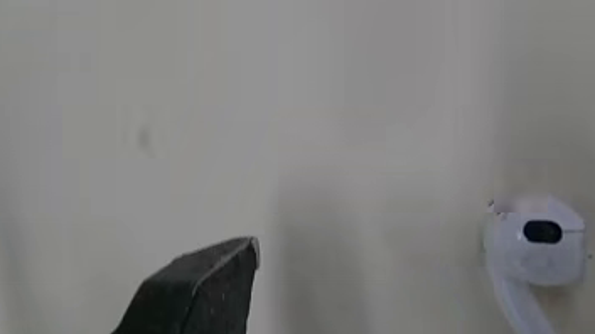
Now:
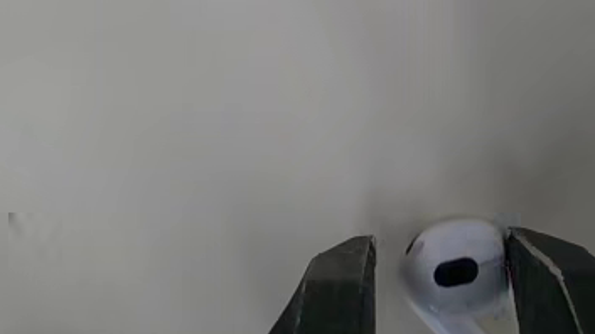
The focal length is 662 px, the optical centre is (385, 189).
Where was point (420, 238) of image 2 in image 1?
[510, 200]
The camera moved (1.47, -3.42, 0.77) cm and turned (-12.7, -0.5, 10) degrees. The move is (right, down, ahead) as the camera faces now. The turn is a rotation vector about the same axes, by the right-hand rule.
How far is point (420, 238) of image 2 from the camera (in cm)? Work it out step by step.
Same point in image 1: (510, 200)
Lens distortion: small
Without the rotation = (510, 200) rotated by (12.7, 0.5, -10) degrees = (506, 29)
Shift in y = 29 - 238 = -209 px
Pixels from centre = 29 - 189 = -160 px
Depth = (focal length · move down - pixels from centre · move ahead) / shift = (662 · (-3.42) - (-160) · 0.77) / (-209) = (-2264.04 - (-123.2)) / (-209) = -2140.84 / (-209) = 10.2 cm
